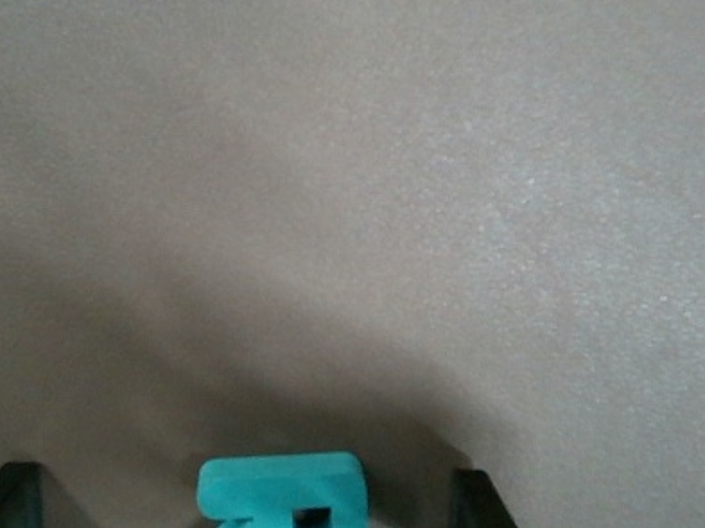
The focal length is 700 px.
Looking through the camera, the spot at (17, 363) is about 13 cm away.
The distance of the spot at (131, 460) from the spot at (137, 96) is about 7 cm.
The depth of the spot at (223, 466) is 14 cm.
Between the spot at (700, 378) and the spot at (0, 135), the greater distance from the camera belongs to the spot at (700, 378).
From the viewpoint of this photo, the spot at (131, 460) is 14 cm away.
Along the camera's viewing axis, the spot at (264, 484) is 14 cm out.
